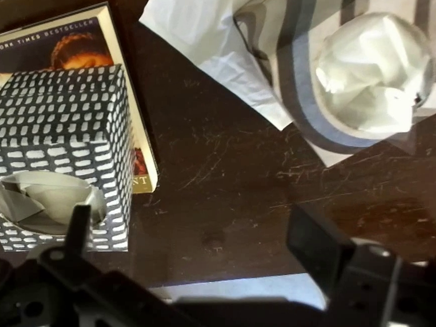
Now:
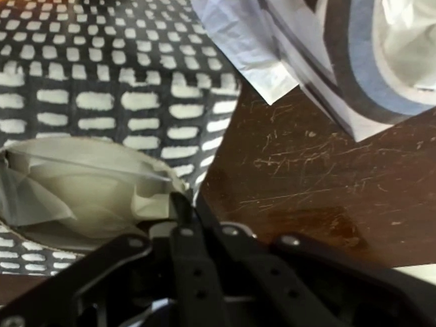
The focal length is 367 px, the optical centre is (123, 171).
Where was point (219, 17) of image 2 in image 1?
[229, 71]
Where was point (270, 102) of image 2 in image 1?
[280, 128]
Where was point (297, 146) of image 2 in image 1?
[313, 159]
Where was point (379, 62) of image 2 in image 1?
[326, 116]
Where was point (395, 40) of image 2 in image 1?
[341, 98]
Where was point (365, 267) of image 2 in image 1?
on the gripper
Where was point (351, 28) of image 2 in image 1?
[300, 97]
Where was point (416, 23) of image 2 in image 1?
[352, 87]
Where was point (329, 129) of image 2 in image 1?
hidden
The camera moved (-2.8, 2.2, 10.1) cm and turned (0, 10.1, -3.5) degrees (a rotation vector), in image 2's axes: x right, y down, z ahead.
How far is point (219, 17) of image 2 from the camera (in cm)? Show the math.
Same point in image 1: (229, 71)
Lens distortion: small
With the camera's turn undone = (229, 71) rotated by (0, -10.1, 3.5) degrees = (167, 79)
Parallax in y = 79 - 17 = 62 px
Pixels from centre = 79 - 171 = -92 px
Depth = (focal length * move down - pixels from centre * move ahead) / parallax = (367 * 2.2 - (-92) * 10.1) / 62 = (807.4 - (-929.2)) / 62 = 1736.6 / 62 = 28.0 cm
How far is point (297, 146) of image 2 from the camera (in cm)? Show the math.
Same point in image 1: (313, 159)
Lens distortion: small
With the camera's turn undone = (313, 159) rotated by (0, -10.1, 3.5) degrees = (237, 169)
Parallax in x = 237 - 297 = -60 px
Pixels from centre = 237 - 123 = 114 px
Depth = (focal length * move right - pixels from centre * move ahead) / parallax = (367 * (-2.8) - 114 * 10.1) / (-60) = (-1027.6 - 1151.4) / (-60) = -2179 / (-60) = 36.3 cm
